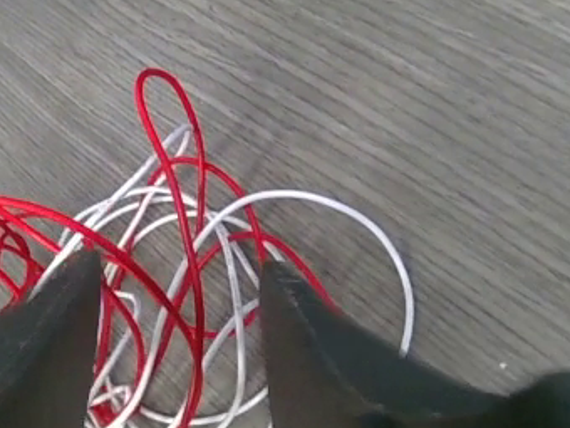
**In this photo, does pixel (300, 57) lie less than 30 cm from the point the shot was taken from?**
Yes.

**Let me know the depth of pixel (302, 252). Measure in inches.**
Around 7.4 in.

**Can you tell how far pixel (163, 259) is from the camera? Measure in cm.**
Around 20.5 cm.

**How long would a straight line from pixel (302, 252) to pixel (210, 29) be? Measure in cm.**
Around 7.6 cm.

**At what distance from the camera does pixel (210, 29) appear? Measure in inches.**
Around 8.1 in.

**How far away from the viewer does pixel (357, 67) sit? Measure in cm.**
Around 18.6 cm.

